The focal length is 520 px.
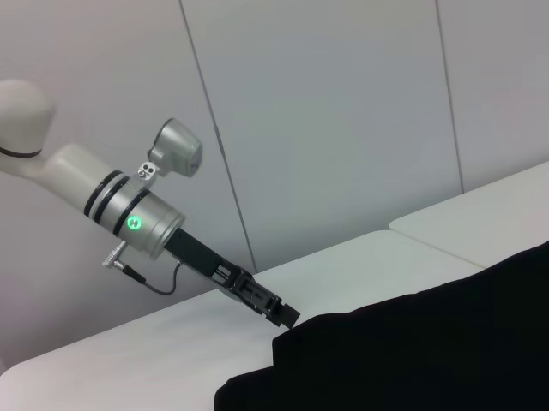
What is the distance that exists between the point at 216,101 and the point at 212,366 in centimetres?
38.9

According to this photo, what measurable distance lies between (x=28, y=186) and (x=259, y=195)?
0.332 m

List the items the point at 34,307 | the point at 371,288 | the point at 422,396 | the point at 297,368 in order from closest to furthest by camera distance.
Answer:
the point at 422,396, the point at 297,368, the point at 371,288, the point at 34,307

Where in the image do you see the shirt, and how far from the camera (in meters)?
(429,343), 0.497 meters

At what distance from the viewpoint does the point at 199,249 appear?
51.5cm

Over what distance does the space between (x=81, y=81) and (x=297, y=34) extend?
31.5cm

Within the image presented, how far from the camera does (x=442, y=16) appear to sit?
822mm

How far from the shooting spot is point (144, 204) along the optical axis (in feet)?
1.651

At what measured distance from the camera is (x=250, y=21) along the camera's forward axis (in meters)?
0.753

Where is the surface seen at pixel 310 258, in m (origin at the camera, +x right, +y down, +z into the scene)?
(0.048, 0.078, 0.792)

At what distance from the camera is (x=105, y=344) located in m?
0.682

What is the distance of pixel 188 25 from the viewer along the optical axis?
0.734 metres

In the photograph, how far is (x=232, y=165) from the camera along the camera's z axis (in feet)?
2.640

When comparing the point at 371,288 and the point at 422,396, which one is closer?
the point at 422,396

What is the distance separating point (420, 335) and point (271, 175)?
38.7 centimetres

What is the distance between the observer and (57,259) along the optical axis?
0.764 meters

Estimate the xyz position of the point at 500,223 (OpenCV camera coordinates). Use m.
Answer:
(0.312, 0.023, 0.739)

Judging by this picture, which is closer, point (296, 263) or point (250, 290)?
point (250, 290)
